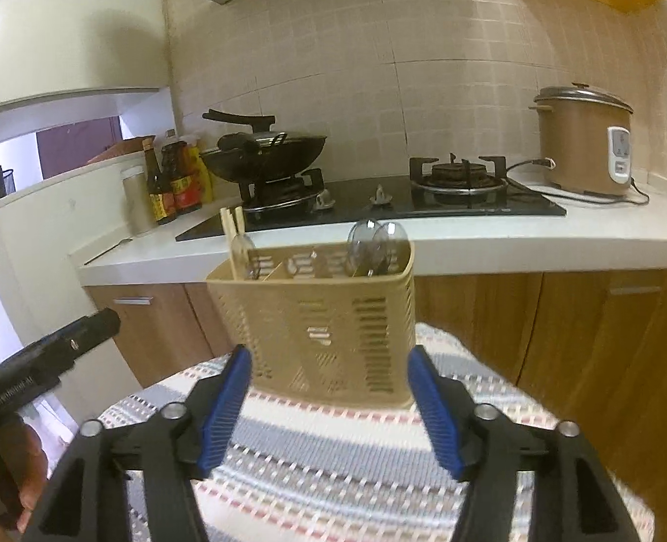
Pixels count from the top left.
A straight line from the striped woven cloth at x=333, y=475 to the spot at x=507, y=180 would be 66.9 centimetres long.
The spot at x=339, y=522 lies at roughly 17.3 centimetres from the camera.
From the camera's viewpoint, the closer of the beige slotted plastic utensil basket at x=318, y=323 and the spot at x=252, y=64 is the beige slotted plastic utensil basket at x=318, y=323.
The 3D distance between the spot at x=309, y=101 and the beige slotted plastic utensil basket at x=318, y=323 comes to 84.5 centimetres.
